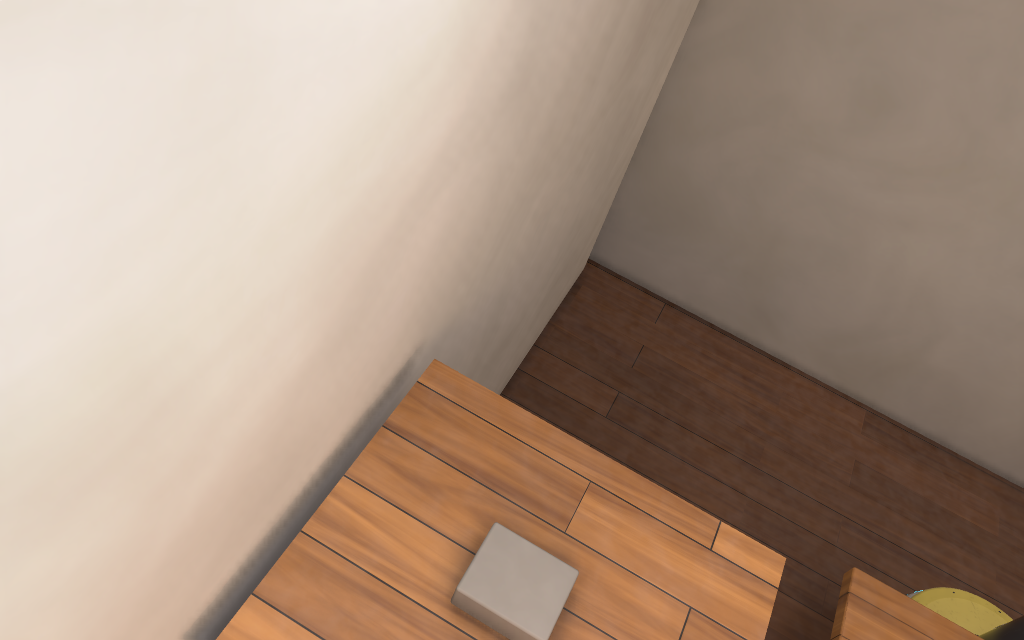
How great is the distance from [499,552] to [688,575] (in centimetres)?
27.0

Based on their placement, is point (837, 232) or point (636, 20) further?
point (837, 232)

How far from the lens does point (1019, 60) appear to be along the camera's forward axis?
1.880 metres

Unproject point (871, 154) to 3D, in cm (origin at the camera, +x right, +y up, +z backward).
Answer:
(101.7, 46.8, -219.0)

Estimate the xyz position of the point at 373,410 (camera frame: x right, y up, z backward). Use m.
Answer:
(-0.197, -0.129, -1.101)

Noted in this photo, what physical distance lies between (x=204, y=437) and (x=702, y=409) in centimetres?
216.0

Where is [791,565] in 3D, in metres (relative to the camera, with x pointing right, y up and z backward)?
(0.831, -0.730, -2.300)

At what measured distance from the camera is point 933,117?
6.732ft

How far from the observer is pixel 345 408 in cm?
96.9

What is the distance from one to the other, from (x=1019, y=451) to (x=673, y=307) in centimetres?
123.9

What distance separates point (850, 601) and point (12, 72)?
1.528 m

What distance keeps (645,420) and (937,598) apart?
3.049 feet

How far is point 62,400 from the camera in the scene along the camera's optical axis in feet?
1.455

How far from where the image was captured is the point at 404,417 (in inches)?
42.36

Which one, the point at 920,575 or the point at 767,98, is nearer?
the point at 767,98

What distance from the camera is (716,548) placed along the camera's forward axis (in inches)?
41.56

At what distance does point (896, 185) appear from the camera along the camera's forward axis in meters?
2.214

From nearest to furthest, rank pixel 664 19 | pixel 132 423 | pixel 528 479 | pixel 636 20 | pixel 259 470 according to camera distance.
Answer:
pixel 132 423 < pixel 259 470 < pixel 528 479 < pixel 636 20 < pixel 664 19

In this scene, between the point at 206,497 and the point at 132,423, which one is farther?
the point at 206,497

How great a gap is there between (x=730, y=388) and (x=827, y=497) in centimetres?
46.3

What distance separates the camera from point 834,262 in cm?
246.3

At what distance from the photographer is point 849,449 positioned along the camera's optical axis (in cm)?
262.7

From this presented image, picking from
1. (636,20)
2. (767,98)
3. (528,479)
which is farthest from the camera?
(767,98)
